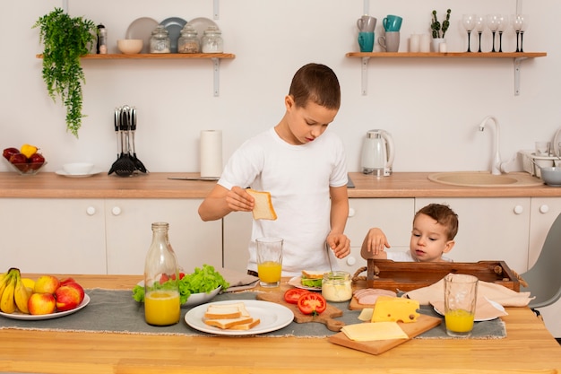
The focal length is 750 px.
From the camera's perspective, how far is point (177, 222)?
3529 millimetres

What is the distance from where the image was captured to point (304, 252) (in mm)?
2521

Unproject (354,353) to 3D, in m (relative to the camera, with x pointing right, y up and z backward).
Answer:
(0.16, -0.36, -1.61)

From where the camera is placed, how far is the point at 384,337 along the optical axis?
5.44ft

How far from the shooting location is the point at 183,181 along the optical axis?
12.2 feet

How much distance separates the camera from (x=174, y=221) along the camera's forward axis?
11.6 ft

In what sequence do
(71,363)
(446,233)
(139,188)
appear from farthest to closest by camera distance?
(139,188)
(446,233)
(71,363)

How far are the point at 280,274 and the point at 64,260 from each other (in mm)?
1770

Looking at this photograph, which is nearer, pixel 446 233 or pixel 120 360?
pixel 120 360

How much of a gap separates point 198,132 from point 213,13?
62 cm

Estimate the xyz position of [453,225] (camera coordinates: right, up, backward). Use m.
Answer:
(0.56, -0.12, -2.42)

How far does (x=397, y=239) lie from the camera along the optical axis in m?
3.52

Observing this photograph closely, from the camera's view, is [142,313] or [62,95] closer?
[142,313]

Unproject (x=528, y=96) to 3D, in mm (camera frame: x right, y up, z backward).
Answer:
(1325, 484, -4031)

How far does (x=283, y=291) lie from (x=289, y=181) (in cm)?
56

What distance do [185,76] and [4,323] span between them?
2367 millimetres

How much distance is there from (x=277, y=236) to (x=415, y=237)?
0.45 m

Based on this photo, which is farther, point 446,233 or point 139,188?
point 139,188

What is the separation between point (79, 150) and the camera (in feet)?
13.3

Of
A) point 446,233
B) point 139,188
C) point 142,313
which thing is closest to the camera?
point 142,313

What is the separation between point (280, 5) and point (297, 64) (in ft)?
1.02

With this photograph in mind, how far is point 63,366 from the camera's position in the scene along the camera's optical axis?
61.9 inches

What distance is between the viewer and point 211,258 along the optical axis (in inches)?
140
